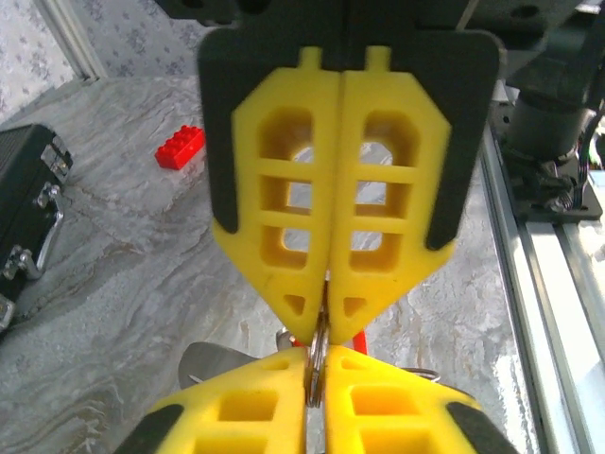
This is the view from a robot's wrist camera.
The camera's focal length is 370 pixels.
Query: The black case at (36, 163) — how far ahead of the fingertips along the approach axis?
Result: Roughly 313 mm.
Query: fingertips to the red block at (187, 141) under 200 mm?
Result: Nope.
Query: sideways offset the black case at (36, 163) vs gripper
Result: Left: 296 mm.
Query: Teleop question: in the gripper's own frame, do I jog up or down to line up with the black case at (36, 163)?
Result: Down.
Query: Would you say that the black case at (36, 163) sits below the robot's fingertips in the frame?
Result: Nope.
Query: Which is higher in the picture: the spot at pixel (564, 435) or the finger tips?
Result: The finger tips.
